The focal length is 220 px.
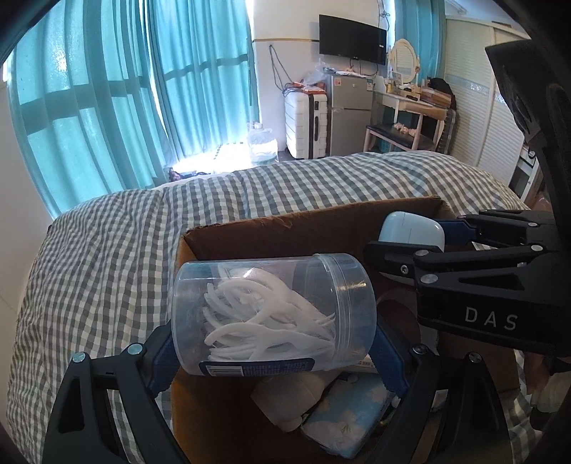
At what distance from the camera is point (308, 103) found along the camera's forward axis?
1.388 m

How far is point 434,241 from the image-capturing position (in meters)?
0.114

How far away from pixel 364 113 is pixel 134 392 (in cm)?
203.8

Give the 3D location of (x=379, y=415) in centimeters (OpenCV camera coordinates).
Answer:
(7.4, 12.2, 10.8)

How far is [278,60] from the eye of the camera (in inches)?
55.48

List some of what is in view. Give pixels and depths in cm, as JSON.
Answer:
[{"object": "open cardboard box", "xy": [307, 223], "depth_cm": 14.9}, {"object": "blue tissue pack", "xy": [348, 421], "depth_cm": 11.2}, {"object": "white roll", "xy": [286, 396], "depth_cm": 12.7}]

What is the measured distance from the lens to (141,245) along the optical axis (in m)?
0.275

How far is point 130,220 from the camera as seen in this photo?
0.316 m

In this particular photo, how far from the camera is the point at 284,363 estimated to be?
8.2 cm

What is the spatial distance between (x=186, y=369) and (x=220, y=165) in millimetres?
1641

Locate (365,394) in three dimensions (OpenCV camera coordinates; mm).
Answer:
(66, 111, 125)

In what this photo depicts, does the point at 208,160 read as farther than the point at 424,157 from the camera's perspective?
Yes

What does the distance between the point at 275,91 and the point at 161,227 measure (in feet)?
6.210

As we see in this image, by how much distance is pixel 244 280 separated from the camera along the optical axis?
0.299 feet

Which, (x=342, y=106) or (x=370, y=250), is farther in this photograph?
(x=342, y=106)

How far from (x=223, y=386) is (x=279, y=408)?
1.77 inches

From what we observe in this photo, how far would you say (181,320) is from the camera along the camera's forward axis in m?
0.080

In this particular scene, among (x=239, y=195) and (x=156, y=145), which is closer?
(x=239, y=195)
